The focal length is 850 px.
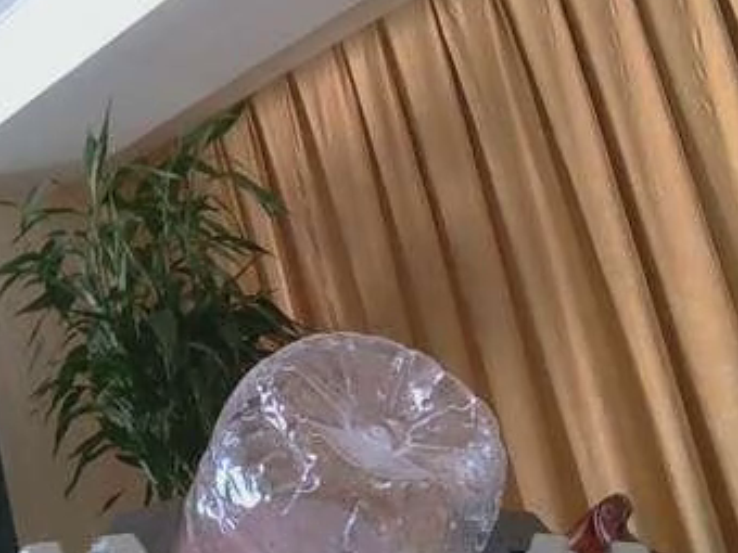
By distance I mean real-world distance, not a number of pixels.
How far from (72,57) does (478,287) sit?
50.72 inches

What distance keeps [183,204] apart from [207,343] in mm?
439

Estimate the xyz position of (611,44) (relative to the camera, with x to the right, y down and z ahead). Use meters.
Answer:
(0.616, -0.596, 2.298)

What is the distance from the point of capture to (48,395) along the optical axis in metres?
2.749

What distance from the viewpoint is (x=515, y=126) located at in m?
2.430

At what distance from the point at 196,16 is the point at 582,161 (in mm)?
1077

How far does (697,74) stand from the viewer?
7.197 ft

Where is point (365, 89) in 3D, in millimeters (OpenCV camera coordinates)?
(-16, -576, 2687)

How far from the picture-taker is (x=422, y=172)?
8.488ft

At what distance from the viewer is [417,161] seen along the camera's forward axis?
2.597m

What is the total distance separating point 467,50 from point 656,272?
82.7 cm

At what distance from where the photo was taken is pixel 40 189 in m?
2.722

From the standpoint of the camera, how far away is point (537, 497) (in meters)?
2.368

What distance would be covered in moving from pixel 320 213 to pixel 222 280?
0.573 m

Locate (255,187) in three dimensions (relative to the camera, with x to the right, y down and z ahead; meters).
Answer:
(-0.316, -0.243, 2.337)

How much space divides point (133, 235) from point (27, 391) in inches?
33.58

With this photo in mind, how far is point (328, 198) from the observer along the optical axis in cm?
275.9

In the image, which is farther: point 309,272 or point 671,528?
point 309,272

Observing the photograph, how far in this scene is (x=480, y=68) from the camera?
2.492 metres

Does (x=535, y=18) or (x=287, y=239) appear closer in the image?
(x=535, y=18)
